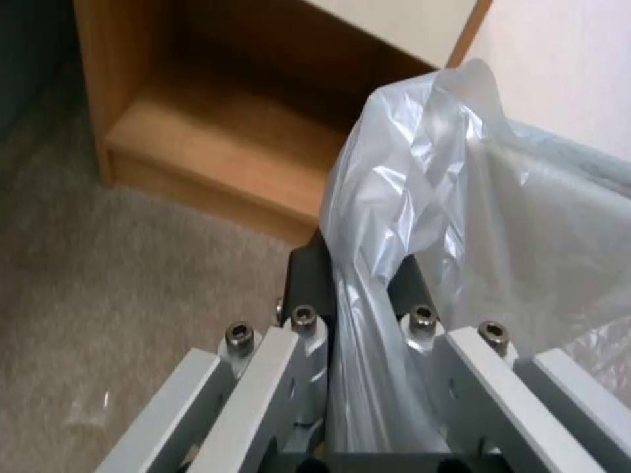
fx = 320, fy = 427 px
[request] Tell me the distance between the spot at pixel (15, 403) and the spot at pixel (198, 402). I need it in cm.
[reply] 36.9
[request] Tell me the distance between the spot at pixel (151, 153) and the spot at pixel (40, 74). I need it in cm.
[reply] 21.6
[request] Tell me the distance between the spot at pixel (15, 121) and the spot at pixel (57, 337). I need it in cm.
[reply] 26.5
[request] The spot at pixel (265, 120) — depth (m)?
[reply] 0.545
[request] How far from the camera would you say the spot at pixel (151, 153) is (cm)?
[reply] 43.2
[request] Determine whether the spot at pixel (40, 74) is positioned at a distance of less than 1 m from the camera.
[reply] yes
